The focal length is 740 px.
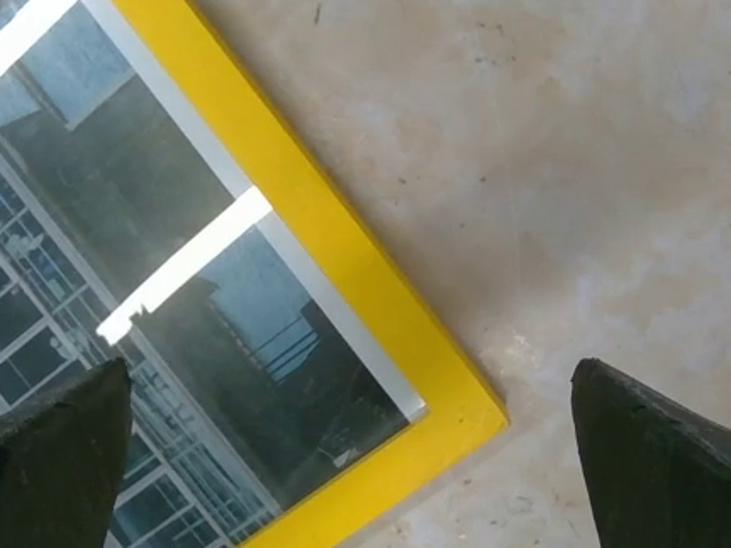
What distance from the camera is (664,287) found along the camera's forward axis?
0.263 metres

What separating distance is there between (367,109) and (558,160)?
0.071m

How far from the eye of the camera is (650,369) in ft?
0.880

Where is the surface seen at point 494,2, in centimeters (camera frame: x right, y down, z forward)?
(4.5, -9.4, 25.4)

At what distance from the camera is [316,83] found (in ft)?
0.867

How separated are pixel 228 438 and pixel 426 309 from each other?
3.59 inches

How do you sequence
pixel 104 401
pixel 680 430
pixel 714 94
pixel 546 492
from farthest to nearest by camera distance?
pixel 546 492, pixel 714 94, pixel 104 401, pixel 680 430

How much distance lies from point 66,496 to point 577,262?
198 millimetres

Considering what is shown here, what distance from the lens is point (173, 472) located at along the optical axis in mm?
286

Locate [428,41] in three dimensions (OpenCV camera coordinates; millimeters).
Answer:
(22, -82, 258)

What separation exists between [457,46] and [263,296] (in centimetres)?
11.3

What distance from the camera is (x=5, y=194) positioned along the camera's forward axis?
274 mm

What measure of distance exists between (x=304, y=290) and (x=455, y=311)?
0.056 meters

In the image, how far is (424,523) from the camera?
0.939 ft

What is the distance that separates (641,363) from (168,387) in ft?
0.583

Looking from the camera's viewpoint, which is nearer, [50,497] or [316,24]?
[50,497]

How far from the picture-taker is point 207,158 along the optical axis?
0.265 m

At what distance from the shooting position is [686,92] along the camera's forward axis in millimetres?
253

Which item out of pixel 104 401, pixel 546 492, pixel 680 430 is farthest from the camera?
pixel 546 492

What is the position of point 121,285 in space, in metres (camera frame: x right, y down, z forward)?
(-0.091, 0.005, 0.275)

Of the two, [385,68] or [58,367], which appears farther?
[58,367]

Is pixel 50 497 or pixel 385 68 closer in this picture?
pixel 50 497

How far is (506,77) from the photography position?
10.14 inches
